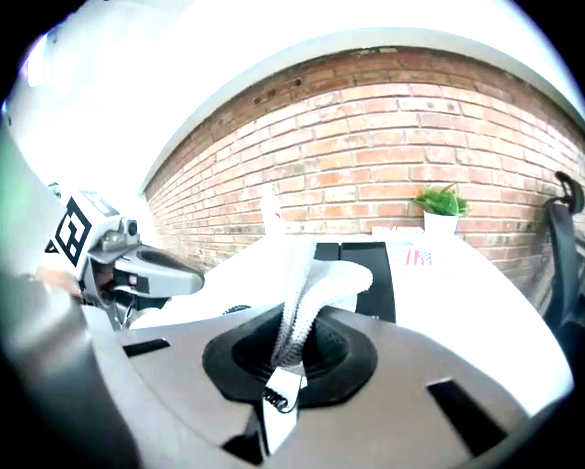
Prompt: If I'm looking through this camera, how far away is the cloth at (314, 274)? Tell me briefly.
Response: Roughly 4.2 in.

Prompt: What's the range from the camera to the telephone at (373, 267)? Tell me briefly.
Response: Maybe 6.9 in.

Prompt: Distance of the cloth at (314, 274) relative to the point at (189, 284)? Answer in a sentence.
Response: I'd say 5.7 in.

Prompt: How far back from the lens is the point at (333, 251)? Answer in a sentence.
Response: That's 8.6 in.

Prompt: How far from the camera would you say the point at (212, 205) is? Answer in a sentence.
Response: Its depth is about 31.4 in.

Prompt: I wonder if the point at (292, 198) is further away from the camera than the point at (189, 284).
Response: yes

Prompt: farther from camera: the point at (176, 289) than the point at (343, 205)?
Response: no

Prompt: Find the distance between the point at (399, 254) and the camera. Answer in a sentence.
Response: It's roughly 10.6 in from the lens.

